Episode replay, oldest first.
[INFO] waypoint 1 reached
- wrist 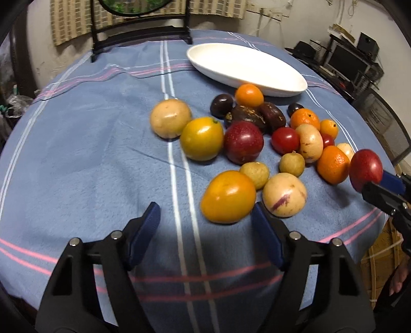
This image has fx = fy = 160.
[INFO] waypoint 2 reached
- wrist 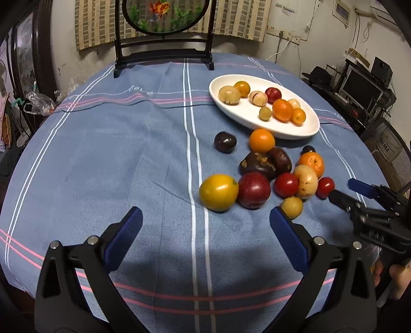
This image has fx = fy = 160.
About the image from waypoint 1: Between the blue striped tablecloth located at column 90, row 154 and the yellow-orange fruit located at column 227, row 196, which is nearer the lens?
yellow-orange fruit

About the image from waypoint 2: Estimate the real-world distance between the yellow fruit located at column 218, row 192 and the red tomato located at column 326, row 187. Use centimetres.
15.9

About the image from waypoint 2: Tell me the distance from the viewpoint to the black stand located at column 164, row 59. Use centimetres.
50.7

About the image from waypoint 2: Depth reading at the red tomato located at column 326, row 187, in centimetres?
17.1

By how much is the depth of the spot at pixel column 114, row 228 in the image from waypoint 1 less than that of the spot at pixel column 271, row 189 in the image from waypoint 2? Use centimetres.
8.7

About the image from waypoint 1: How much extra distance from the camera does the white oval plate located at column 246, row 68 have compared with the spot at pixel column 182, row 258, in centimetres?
20.5

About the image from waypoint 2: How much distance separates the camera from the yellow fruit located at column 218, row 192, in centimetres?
14.6

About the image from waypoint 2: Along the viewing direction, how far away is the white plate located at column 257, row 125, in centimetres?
22.6

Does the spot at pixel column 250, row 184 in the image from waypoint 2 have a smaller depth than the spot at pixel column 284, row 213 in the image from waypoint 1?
No

